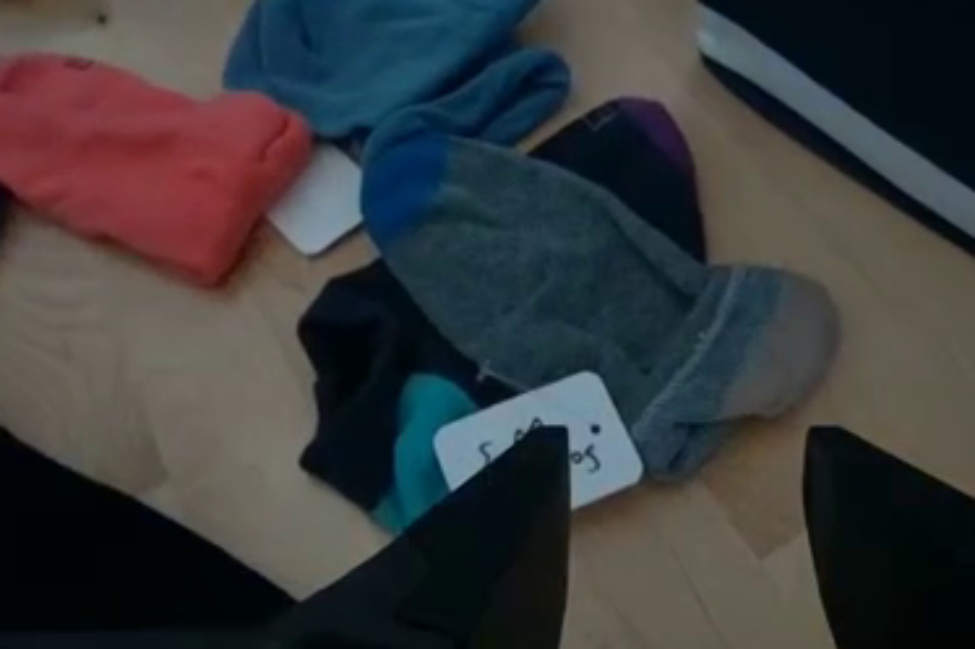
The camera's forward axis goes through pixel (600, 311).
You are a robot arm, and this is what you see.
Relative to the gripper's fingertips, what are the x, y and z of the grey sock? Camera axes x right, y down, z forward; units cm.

(-2.8, -2.6, 14.8)

